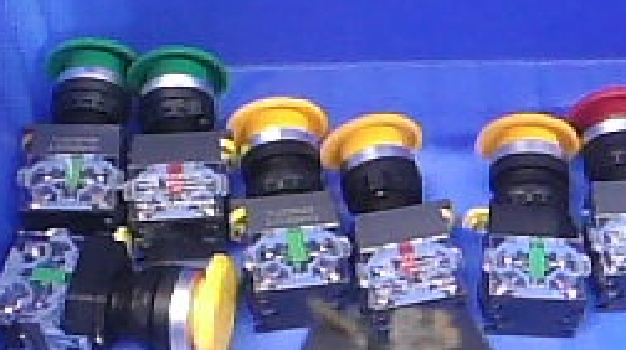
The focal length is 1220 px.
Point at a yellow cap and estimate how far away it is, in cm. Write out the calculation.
Position in the image: (368, 132)
Edges: (322, 149), (418, 126)
Apparent span = √((418 - 322)² + (149 - 126)²) = 99 px
Actual span ≈ 3.6 cm
Depth = focal length × actual span / apparent span = 1220 × 3.6 / 99 = 44.4 cm
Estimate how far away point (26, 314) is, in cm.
39.3
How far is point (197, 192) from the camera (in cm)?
42.4
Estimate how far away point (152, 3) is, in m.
0.466
